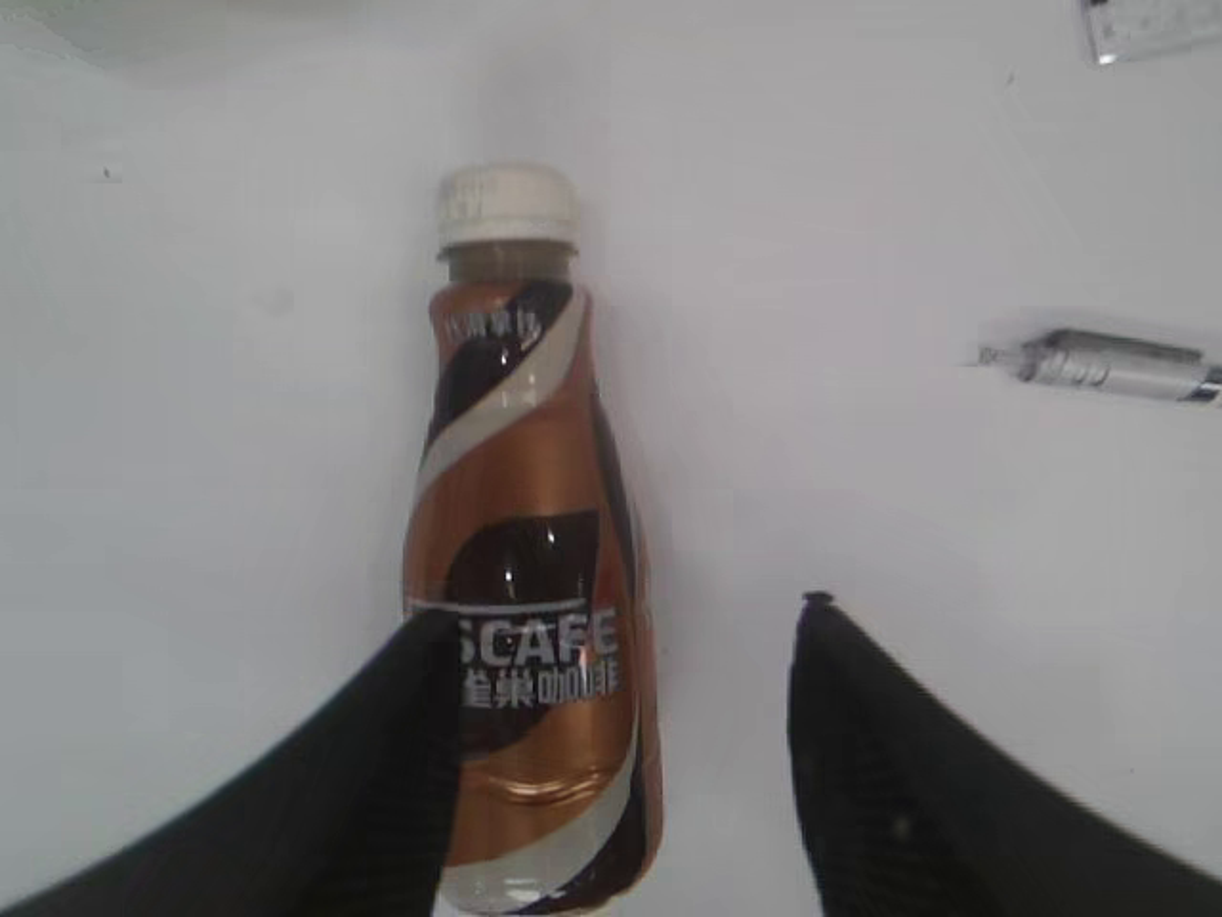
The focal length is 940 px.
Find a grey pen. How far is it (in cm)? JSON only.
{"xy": [1108, 369], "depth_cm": 24.6}
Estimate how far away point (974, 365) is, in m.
0.25
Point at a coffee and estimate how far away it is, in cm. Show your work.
Position in the image: (531, 595)
Endpoints: (405, 551), (634, 528)
Size in pixels = √((634 - 405)² + (551 - 528)²) = 230 px
Actual size ≈ 5.1 cm
Depth = focal length · actual size / size in pixels = 940 · 5.1 / 230 = 20.8 cm
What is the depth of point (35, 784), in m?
0.25
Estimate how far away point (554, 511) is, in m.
0.20
